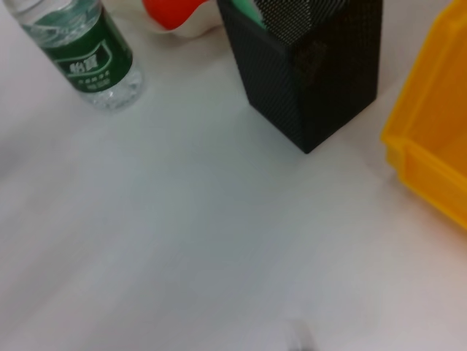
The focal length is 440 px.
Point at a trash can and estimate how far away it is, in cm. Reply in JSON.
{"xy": [434, 161], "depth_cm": 23.6}
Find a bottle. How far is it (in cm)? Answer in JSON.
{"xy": [84, 55], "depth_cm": 33.2}
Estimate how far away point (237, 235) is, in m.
0.308
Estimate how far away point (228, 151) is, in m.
0.343
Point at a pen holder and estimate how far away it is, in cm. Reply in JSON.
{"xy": [314, 72], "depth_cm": 26.1}
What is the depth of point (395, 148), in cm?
24.9
